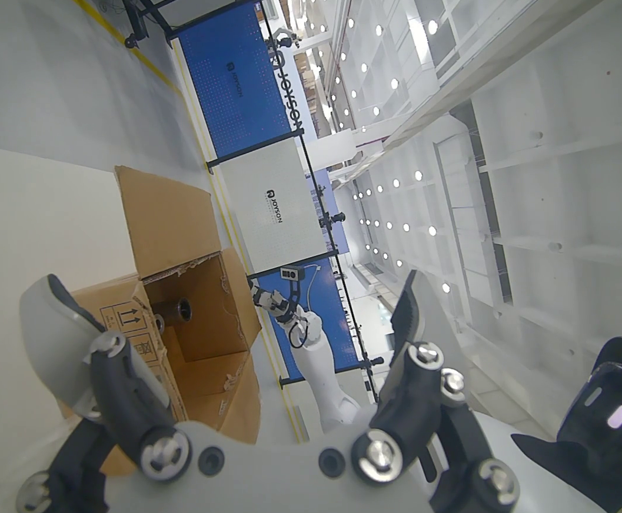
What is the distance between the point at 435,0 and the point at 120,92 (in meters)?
5.344

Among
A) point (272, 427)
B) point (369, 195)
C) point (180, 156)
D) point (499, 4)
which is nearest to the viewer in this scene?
point (180, 156)

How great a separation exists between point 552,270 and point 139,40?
230.85 inches

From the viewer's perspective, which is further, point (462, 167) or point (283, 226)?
point (462, 167)

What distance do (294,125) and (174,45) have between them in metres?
1.629

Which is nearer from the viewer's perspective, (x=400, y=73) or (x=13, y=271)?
(x=13, y=271)

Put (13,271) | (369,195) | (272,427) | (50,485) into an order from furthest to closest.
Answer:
(369,195), (272,427), (13,271), (50,485)

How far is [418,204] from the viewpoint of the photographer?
677.3cm

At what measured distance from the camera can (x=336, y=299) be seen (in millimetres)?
3489

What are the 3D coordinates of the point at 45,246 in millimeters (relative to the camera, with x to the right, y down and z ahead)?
(-355, -14, 326)

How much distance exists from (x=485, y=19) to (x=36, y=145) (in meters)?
5.393

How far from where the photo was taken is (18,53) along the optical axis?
959 millimetres

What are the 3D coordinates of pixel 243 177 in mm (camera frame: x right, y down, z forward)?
(-754, -887, 3133)

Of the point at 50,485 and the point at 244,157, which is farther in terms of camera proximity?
the point at 244,157

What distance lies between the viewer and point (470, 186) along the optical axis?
536.2 centimetres

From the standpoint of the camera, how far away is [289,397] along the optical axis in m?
3.650

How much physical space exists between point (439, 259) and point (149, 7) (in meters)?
6.508

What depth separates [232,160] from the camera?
10.190ft

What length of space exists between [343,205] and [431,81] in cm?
317.2

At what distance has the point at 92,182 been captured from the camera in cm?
44.8

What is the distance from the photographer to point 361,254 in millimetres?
7658

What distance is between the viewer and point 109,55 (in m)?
1.679

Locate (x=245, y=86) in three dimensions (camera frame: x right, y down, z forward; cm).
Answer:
(-69.9, -183.9, 298.2)
